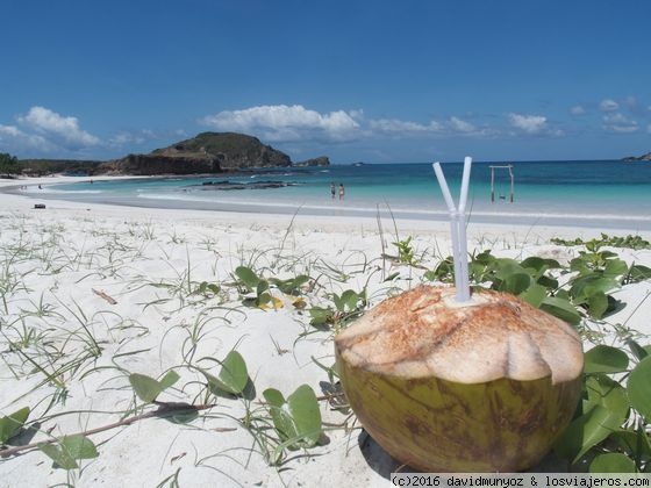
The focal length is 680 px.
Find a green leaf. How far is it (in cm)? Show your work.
Pixel: (586, 432)
Edge pixels: (558, 454), (615, 414)
Apparent size = sqrt((615 - 558)^2 + (454 - 414)^2) = 70 px
True size ≈ 5.2 cm
Distance = focal length * true size / apparent size = 680 * 5.2 / 70 = 50.5 cm
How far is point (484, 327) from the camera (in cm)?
49.9
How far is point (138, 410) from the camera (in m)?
0.651
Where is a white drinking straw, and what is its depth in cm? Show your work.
Pixel: (457, 228)
Edge pixels: (464, 159), (464, 301)
Apparent size = 301 - 159 = 142 px
True size ≈ 10.4 cm
Distance = focal length * true size / apparent size = 680 * 10.4 / 142 = 49.8 cm
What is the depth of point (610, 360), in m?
0.561
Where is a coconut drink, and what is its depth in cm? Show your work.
Pixel: (460, 371)
Edge pixels: (356, 322), (567, 422)
Apparent size = sqrt((567 - 356)^2 + (422 - 322)^2) = 233 px
True size ≈ 16.8 cm
Distance = focal length * true size / apparent size = 680 * 16.8 / 233 = 49.0 cm
